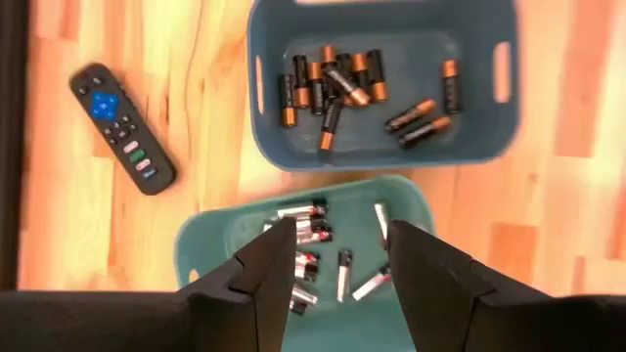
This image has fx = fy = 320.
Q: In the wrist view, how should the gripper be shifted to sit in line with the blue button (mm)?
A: left 213 millimetres, then up 18 millimetres
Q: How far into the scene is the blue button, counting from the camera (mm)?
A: 300 millimetres
